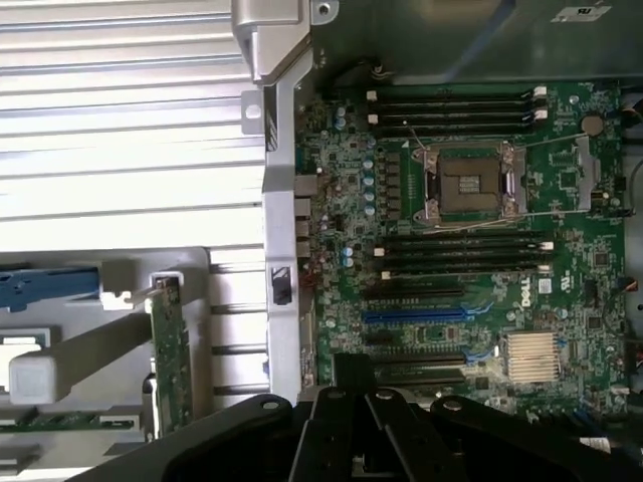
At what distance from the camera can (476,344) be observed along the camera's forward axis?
0.36 meters

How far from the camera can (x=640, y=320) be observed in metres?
0.37

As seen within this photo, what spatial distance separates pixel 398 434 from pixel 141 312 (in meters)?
0.34

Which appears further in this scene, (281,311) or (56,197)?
(56,197)

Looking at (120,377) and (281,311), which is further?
(120,377)

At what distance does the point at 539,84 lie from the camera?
0.35m

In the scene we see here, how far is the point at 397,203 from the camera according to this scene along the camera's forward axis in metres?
0.35

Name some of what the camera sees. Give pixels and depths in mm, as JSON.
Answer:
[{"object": "gpu", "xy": [172, 351], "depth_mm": 321}]

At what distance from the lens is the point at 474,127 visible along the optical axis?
1.155 ft

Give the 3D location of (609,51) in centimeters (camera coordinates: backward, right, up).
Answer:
(-30.1, 22.2, 14.9)

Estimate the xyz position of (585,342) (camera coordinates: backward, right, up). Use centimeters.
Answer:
(-35.7, 24.2, -8.9)

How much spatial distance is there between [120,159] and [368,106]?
239 mm

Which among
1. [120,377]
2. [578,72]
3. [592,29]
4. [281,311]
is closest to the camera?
[281,311]

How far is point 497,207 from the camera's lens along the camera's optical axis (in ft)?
1.15

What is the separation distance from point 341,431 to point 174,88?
0.37 metres

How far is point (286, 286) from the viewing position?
0.21 metres

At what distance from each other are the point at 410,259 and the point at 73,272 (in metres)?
0.28

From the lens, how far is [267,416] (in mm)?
95
